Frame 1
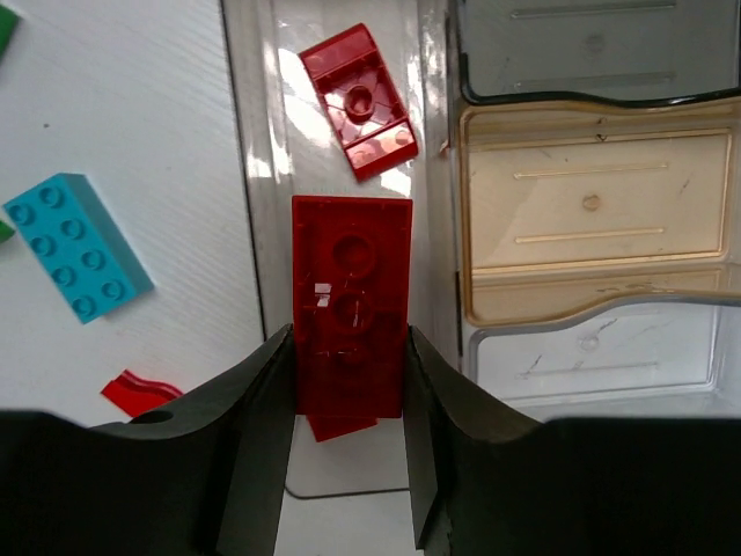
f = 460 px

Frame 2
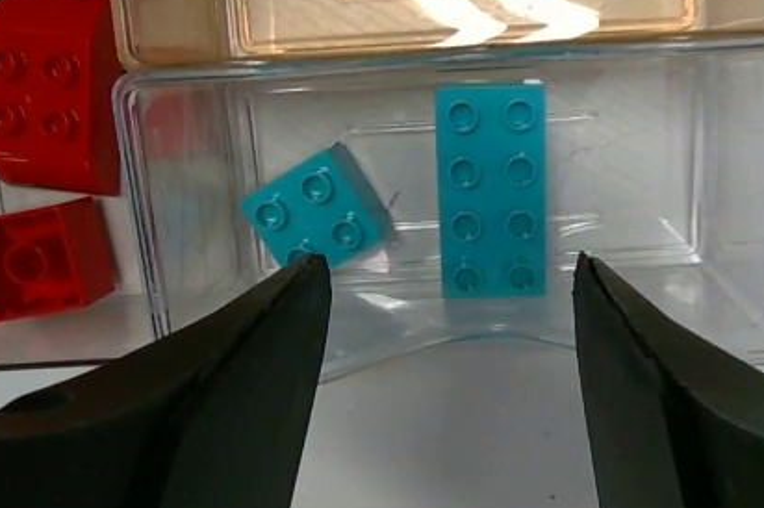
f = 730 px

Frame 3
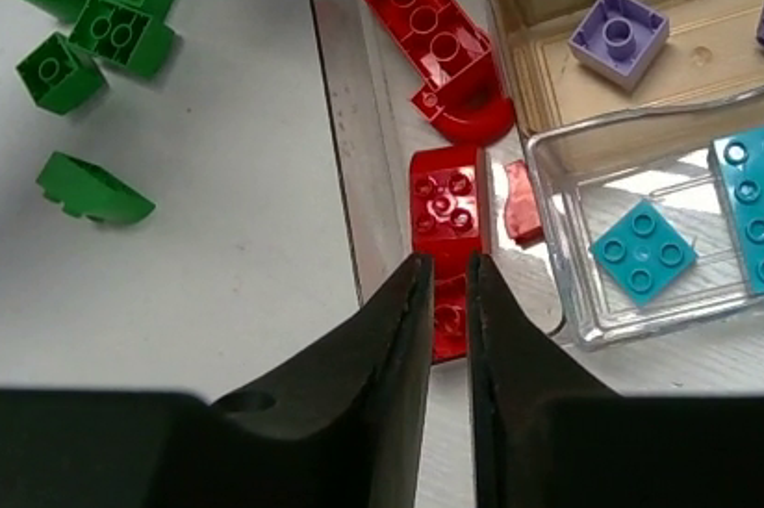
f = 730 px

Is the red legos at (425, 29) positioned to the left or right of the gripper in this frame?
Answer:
left
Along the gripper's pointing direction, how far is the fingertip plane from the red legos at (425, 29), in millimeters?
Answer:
182 millimeters
